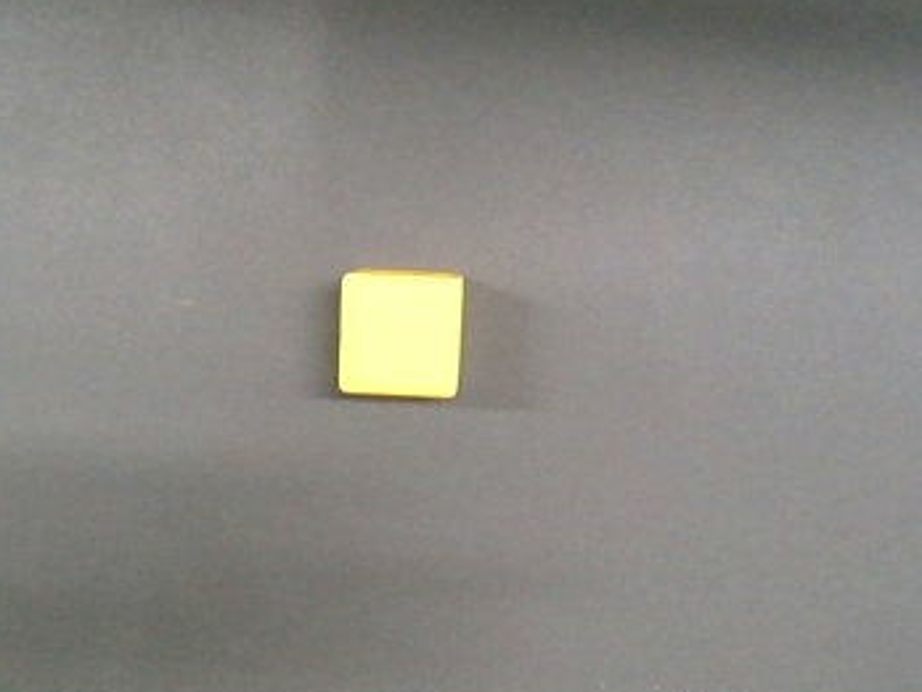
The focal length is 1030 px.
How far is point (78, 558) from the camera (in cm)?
50.0
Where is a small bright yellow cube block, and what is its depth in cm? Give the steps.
Pixel: (401, 316)
Edges: (397, 397), (403, 272)
Apparent span = √((403 - 397)² + (397 - 272)²) = 125 px
Physical span ≈ 5.3 cm
Depth = focal length · physical span / apparent span = 1030 · 5.3 / 125 = 43.7 cm
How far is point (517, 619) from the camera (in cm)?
49.7
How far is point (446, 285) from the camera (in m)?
0.434
